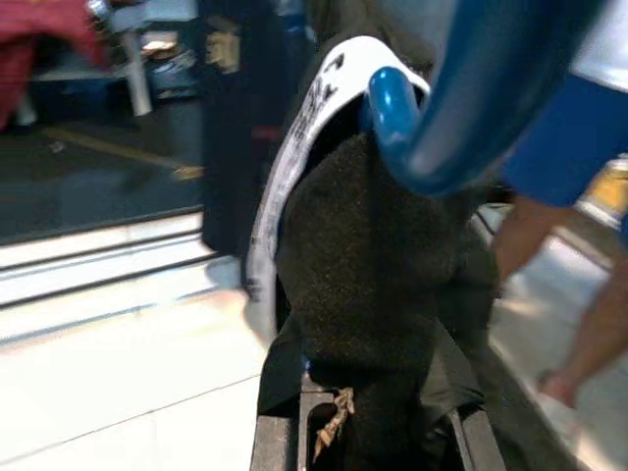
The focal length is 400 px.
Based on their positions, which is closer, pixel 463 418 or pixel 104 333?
pixel 463 418

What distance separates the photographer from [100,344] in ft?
3.014

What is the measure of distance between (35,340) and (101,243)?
331 millimetres

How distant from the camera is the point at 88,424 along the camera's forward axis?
2.570 ft

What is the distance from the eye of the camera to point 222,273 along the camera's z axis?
1119 mm

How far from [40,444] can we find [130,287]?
1.294 ft

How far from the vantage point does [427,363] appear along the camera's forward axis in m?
0.071

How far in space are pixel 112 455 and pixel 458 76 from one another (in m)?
0.894

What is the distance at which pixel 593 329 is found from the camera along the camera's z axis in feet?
2.787

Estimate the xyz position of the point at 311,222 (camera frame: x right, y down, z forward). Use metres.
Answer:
(0.000, -0.001, 0.069)

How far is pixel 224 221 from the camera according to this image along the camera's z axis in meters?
0.876

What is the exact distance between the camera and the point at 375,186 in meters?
0.066

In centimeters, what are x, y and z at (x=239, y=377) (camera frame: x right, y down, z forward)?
(-16.1, 32.3, 87.4)

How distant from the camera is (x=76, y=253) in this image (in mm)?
1123

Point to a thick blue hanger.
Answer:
(462, 107)

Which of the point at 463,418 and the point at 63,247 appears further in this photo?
the point at 63,247

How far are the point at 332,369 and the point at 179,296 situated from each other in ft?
3.423

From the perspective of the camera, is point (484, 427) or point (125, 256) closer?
point (484, 427)
